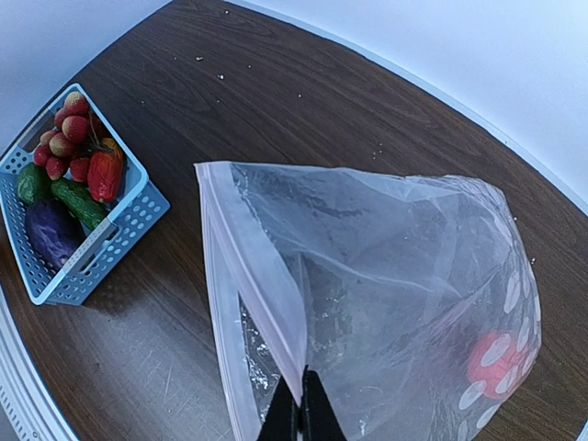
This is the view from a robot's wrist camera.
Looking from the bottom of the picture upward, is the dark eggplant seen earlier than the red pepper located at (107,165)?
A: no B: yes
B
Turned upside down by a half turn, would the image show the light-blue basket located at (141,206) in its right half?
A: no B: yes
B
